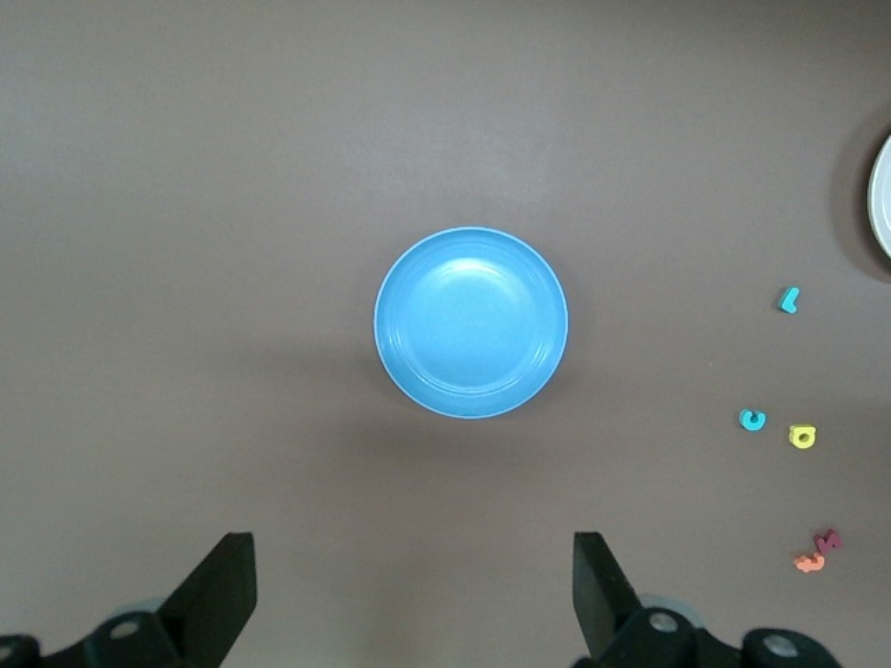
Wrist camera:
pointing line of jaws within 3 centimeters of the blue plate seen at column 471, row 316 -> no
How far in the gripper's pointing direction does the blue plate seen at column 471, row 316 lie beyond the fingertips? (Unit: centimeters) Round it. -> approximately 41 centimeters
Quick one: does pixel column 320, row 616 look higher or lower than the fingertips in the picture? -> lower
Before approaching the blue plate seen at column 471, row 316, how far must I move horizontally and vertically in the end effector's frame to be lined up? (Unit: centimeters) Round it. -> right: 3 centimeters / up: 5 centimeters
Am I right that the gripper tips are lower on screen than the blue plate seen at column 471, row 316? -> yes
